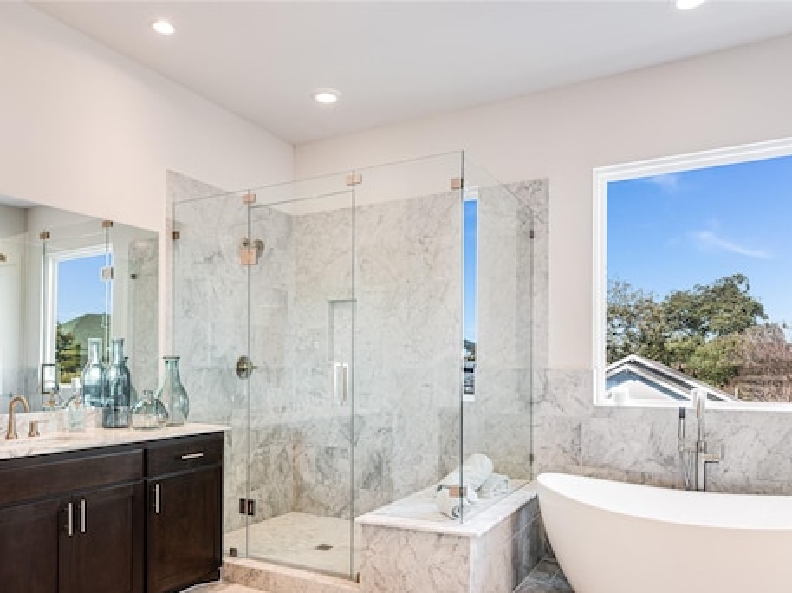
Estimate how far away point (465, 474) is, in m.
3.105
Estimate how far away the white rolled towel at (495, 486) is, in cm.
333.4
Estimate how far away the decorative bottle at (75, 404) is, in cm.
298.2
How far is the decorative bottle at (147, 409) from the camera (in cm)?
319.1
